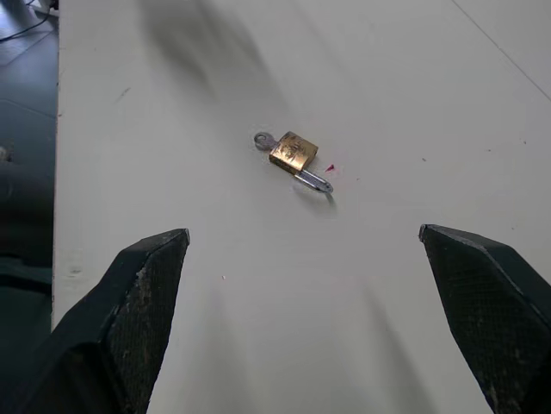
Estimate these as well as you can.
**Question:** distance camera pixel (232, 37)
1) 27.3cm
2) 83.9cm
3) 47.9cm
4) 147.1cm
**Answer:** 1) 27.3cm

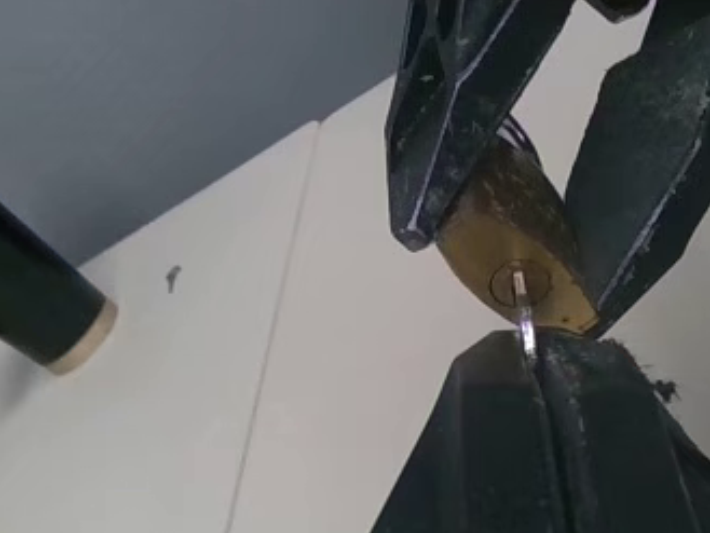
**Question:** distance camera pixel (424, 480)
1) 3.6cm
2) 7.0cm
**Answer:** 2) 7.0cm

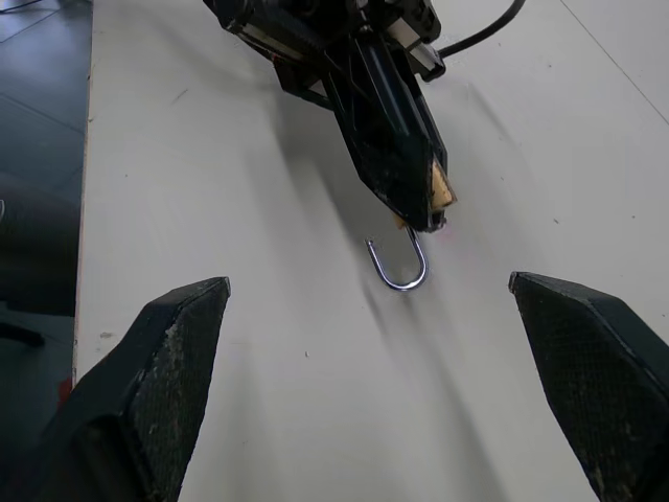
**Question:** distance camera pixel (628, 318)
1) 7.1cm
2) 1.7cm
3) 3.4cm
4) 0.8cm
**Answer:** 1) 7.1cm

